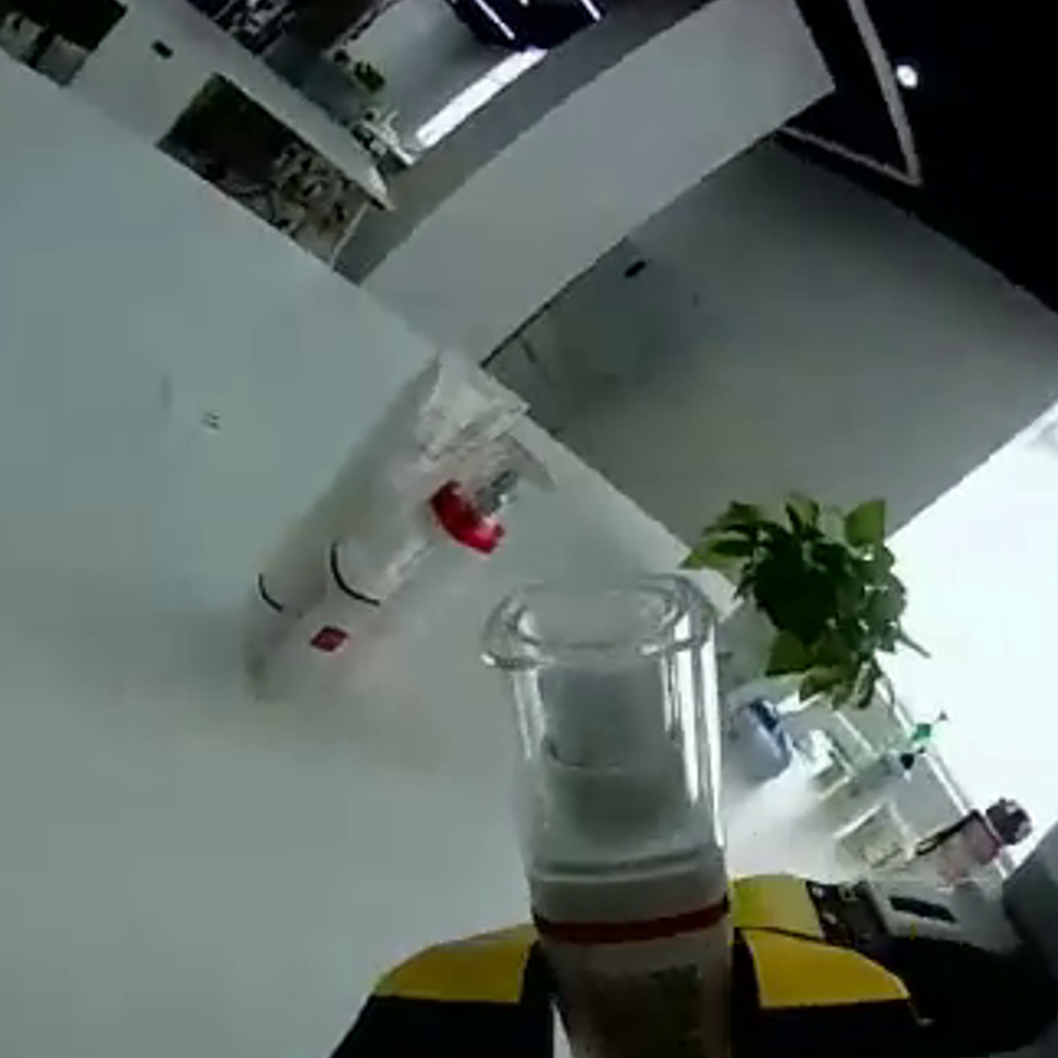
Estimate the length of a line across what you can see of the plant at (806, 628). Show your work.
True size ≈ 30.8 cm
Endpoints: (785, 507), (818, 697)
Size in pixels = √((818 - 785)² + (697 - 507)²) = 193 px
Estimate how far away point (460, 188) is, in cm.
218.7
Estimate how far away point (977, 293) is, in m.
2.527
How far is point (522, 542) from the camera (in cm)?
76.6
